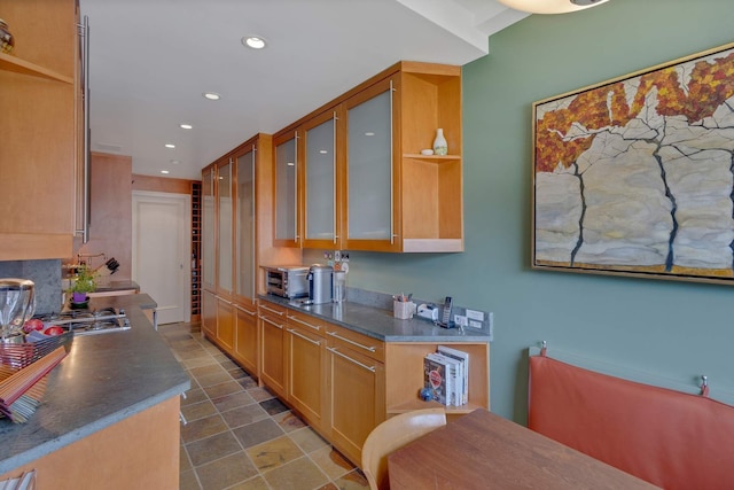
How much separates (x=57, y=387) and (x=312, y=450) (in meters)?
1.67

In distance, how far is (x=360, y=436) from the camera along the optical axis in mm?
2123

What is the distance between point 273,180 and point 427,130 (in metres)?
1.93

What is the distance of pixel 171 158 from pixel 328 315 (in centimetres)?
347

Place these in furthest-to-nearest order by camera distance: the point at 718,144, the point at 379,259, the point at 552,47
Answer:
the point at 379,259 → the point at 552,47 → the point at 718,144

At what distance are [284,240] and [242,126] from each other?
115 centimetres

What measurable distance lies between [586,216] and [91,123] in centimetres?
396

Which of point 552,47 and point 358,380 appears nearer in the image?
point 552,47

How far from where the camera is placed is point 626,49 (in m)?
1.47

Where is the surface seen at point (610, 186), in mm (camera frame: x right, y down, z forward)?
(1075, -258, 1491)

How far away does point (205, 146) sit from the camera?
386 cm

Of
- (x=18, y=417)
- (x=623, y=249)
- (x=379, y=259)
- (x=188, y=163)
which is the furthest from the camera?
(x=188, y=163)

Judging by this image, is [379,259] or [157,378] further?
[379,259]

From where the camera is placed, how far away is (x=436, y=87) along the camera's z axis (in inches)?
88.0

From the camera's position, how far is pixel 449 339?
1.90 m

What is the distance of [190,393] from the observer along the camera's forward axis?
3.24 metres

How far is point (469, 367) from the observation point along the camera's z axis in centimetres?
197

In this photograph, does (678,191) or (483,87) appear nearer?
(678,191)

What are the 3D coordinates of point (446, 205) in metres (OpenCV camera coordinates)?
(0.52, -0.25, 2.21)

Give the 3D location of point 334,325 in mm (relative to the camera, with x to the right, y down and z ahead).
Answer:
(-224, 551, 2322)

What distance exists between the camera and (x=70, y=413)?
1.00 m

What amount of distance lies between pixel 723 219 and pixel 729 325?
1.26 feet

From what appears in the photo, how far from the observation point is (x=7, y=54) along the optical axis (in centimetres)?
119
